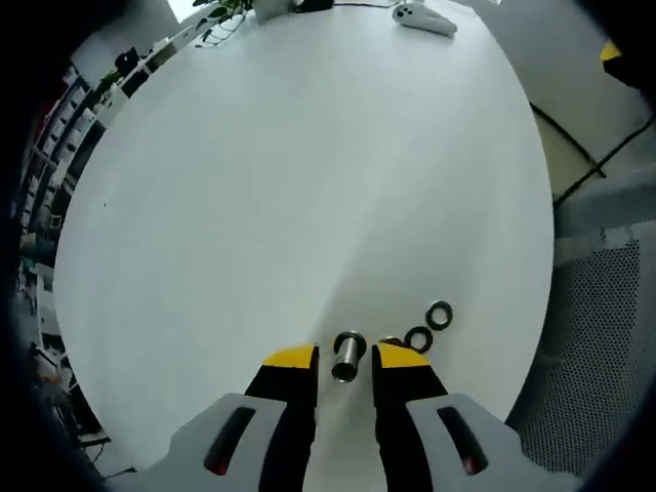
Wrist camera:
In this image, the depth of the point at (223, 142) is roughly 7 inches.
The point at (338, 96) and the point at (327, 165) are 4 inches apart.
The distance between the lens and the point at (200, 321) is 6 inches.
